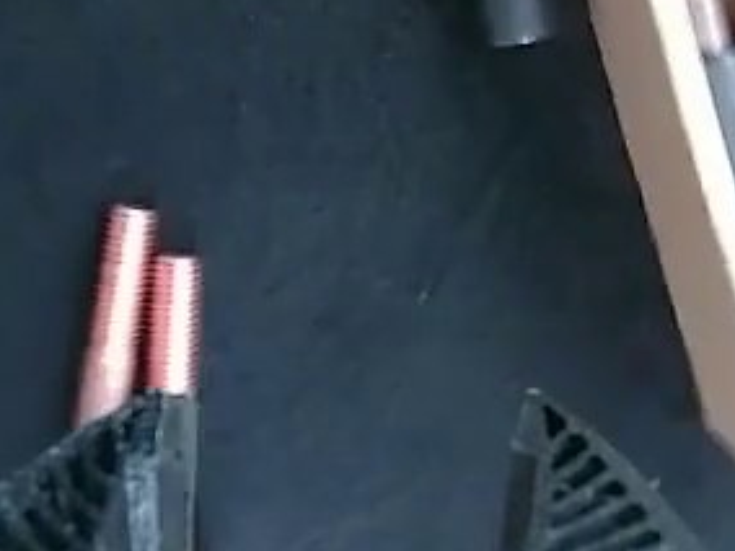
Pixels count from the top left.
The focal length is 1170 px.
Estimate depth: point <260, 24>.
Maybe 225 mm.
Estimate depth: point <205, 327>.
Maybe 237 mm.
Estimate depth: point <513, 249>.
Maybe 244 mm.
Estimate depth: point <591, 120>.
Maybe 240 mm.
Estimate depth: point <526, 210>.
Maybe 242 mm.
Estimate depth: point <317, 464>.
Maybe 248 mm.
